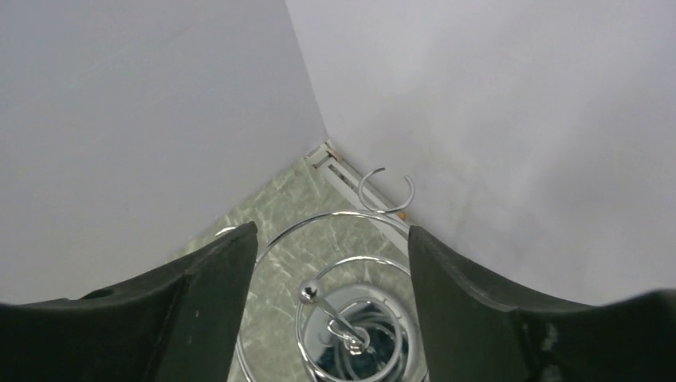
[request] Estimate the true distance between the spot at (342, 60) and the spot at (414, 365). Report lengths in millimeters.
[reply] 376 mm
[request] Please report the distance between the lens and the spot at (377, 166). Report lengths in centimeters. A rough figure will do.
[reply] 53 cm
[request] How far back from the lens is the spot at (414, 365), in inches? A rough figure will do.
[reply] 17 in
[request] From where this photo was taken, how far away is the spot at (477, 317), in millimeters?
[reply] 71 mm
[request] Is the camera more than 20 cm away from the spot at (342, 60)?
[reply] yes
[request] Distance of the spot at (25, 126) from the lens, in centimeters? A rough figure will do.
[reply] 32 cm
